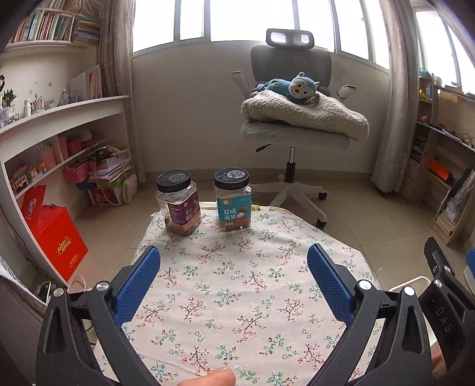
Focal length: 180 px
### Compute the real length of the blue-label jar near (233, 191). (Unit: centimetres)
17.5 cm

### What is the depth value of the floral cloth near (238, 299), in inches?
13.4 in

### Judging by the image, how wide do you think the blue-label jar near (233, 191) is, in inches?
3.6 in

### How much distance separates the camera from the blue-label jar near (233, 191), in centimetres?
46.2 cm

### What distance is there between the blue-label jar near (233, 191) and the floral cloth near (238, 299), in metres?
0.259 m

